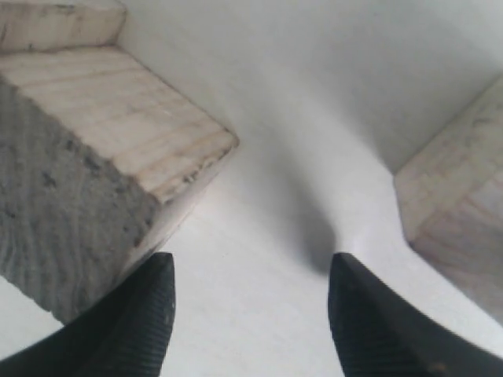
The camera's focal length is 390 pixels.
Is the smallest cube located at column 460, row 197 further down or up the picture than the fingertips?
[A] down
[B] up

B

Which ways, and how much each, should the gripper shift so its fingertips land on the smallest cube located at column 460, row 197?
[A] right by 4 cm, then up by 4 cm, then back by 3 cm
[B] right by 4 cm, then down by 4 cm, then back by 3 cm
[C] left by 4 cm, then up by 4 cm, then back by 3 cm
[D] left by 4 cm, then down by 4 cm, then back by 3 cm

A

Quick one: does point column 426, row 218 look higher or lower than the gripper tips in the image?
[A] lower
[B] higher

B

